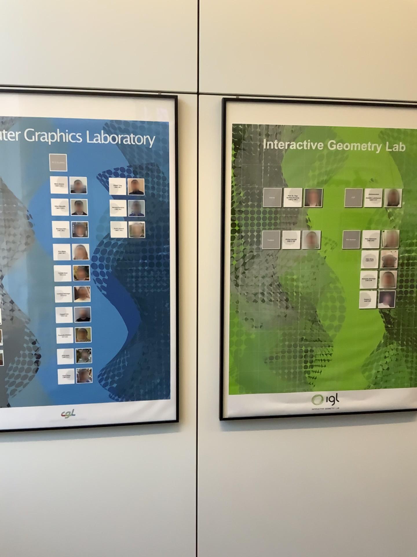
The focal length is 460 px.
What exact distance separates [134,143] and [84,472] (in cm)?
134

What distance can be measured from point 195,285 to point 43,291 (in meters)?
0.59

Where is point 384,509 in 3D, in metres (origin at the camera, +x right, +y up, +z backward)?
(0.81, -1.09, -2.13)

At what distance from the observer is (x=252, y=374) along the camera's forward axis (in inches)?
76.0

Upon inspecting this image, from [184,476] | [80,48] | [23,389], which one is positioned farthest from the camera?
[184,476]

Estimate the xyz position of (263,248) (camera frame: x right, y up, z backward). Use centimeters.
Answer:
(22, 10, -187)

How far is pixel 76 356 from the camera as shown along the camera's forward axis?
1827mm

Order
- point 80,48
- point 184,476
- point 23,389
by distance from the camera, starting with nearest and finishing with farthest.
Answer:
point 80,48, point 23,389, point 184,476

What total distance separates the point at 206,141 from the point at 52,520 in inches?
65.8

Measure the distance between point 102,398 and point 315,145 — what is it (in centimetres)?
132

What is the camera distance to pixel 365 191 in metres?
1.89

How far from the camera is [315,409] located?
1.99m

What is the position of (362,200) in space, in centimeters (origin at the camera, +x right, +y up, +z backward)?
(63, 29, -190)

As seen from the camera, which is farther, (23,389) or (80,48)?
(23,389)

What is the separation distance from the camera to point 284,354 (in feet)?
6.36

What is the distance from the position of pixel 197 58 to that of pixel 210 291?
90 centimetres

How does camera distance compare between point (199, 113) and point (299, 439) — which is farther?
point (299, 439)

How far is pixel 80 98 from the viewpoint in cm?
172

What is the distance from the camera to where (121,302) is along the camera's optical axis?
5.99 ft

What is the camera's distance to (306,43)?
1.81m

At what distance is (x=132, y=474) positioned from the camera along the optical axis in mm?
1947

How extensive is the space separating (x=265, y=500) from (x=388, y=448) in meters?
0.60

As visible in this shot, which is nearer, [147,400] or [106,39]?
[106,39]
